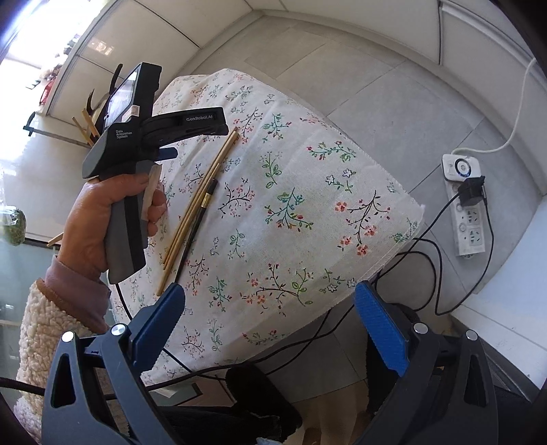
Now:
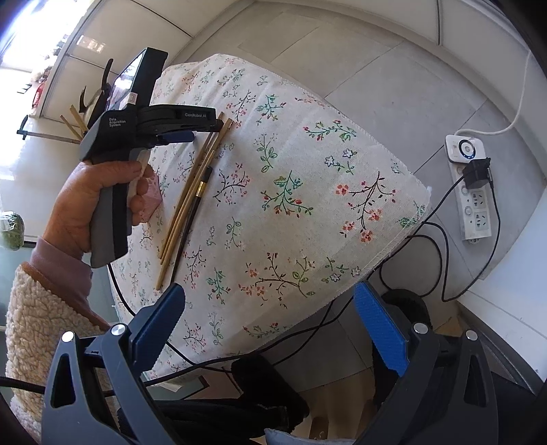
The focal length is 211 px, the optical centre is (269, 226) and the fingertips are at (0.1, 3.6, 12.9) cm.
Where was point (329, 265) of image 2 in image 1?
[326, 277]
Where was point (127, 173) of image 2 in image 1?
[134, 185]
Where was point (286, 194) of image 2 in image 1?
[288, 209]
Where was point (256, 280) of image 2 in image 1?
[257, 289]
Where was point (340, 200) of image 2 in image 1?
[338, 216]
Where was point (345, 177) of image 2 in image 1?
[344, 195]
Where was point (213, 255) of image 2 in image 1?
[216, 264]
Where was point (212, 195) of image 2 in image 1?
[217, 207]
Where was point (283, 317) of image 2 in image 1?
[282, 325]
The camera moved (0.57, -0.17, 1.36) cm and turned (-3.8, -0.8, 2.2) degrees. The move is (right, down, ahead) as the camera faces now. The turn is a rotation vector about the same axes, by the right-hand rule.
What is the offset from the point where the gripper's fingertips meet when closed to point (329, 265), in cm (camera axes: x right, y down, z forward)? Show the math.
Same point in image 1: (326, 277)
Lens distortion: small
Without the rotation = (326, 277) rotated by (3.8, 0.8, -2.2) degrees = (330, 260)
Shift in y = 260 − 265 = -5 px, too small to triangulate
Depth by eye ≈ 17.2 cm
Right of the camera ≈ 5.0 cm
Down from the camera ≈ 3.3 cm
From the fingertips = (right, down, depth) − fingertips = (5.0, 3.3, 17.2) − (0.1, 3.6, 12.9) = (4.9, -0.3, 4.3) cm
Is that point where the fingertips would close? no
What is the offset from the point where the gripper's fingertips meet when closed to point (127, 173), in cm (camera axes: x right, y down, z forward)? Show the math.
Same point in image 1: (134, 185)
Lens distortion: too large to triangulate
Depth by eye ≈ 15.1 cm
Right of the camera ≈ -12.6 cm
Down from the camera ≈ -4.7 cm
From the fingertips = (right, down, depth) − fingertips = (-12.6, -4.7, 15.1) − (0.1, 3.6, 12.9) = (-12.7, -8.3, 2.2) cm
Is that point where the fingertips would close? no
